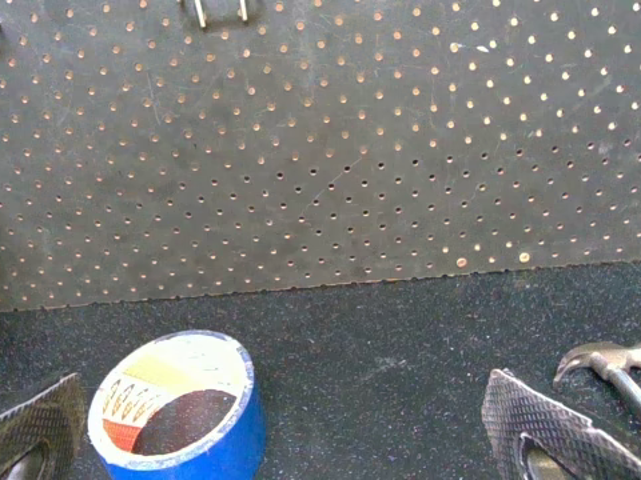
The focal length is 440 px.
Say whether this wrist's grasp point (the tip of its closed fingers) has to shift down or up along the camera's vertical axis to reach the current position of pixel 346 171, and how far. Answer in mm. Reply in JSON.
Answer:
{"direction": "up", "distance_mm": 84}

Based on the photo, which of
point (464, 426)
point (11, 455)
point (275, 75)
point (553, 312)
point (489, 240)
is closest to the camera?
point (11, 455)

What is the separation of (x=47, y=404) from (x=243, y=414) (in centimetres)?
15.5

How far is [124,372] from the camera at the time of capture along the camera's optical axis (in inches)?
9.61

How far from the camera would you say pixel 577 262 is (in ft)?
1.267

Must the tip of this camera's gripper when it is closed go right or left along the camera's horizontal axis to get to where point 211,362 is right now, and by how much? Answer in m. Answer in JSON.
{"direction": "left", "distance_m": 0.061}

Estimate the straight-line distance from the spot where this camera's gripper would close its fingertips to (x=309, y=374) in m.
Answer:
0.211

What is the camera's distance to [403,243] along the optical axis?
37.0 cm

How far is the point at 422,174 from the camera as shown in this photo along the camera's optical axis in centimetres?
34.6

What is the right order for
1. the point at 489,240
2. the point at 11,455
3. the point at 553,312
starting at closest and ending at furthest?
the point at 11,455 → the point at 553,312 → the point at 489,240

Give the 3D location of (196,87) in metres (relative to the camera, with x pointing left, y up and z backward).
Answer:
(0.089, 0.110, -0.309)

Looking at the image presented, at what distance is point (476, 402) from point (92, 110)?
0.330m

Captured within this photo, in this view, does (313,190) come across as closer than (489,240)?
Yes

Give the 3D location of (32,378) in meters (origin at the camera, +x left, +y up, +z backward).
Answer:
(0.217, -0.104, -0.310)

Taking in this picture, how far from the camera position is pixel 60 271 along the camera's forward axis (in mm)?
367

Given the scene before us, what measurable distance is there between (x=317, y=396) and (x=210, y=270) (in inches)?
5.88

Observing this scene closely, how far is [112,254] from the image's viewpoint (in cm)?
36.2

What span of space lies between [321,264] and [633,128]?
0.833ft

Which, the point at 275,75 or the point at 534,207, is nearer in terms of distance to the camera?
the point at 275,75

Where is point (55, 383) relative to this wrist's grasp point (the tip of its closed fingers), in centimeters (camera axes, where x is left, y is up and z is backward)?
(4.5, 0.3, 1.7)

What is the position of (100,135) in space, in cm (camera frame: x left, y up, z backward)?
(16.7, 8.0, -31.9)

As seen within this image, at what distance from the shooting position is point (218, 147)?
1.076 feet

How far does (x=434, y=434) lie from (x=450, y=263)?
0.161 m

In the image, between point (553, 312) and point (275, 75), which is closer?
point (275, 75)

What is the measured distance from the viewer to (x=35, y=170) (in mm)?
328

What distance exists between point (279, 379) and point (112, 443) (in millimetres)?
118

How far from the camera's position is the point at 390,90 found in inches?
12.50
